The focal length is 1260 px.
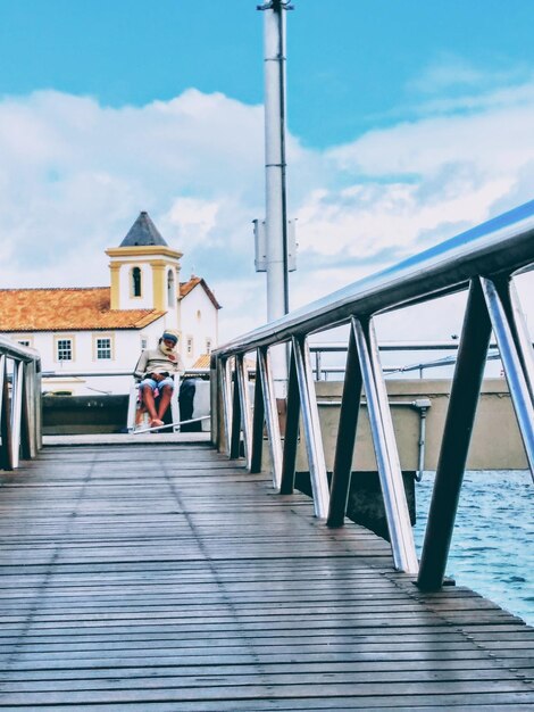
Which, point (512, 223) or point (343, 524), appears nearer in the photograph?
point (512, 223)

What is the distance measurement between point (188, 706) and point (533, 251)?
111 cm

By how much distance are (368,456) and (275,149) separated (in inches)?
134

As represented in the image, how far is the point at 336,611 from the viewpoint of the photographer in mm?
3258

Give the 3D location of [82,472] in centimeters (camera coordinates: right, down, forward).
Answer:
(-120, 76, 821)

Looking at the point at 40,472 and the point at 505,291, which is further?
the point at 40,472

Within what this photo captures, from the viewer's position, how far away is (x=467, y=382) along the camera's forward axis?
3031 mm

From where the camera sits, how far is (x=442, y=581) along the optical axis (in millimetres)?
3453

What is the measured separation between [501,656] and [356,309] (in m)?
1.65

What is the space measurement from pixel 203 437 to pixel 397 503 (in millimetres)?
8425

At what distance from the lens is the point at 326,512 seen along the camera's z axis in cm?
536

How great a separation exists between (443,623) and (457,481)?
369mm

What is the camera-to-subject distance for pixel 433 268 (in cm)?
314

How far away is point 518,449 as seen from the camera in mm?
11992

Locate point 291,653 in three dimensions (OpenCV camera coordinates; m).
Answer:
(0.05, 0.66, 2.78)

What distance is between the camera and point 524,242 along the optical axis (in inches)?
99.5

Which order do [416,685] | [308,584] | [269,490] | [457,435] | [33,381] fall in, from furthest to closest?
[33,381] > [269,490] > [308,584] > [457,435] > [416,685]

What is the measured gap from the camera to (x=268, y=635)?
299 cm

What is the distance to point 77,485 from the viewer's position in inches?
287

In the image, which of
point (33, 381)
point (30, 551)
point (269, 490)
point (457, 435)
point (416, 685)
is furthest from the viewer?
point (33, 381)

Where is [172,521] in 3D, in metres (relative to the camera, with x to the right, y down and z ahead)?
(-0.41, 0.71, 5.43)

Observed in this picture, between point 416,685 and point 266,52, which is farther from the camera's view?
point 266,52

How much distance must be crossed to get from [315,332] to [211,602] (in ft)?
6.69
